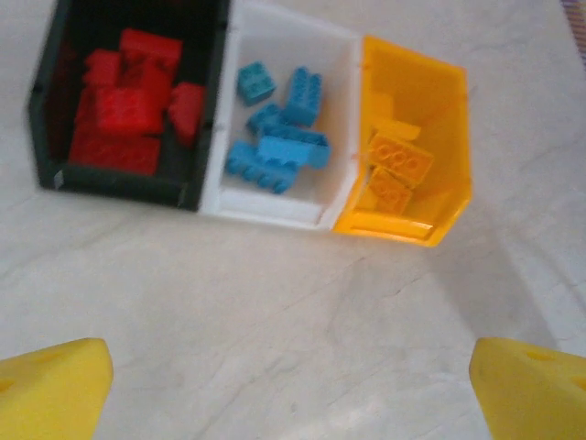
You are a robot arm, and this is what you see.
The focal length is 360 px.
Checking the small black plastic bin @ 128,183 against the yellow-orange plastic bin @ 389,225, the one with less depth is the small black plastic bin.
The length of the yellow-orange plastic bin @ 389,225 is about one hundred eighty-one millimetres.
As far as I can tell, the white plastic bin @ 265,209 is three hundred eleven millimetres from the camera.
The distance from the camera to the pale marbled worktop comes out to three hundred thirty-nine millimetres.
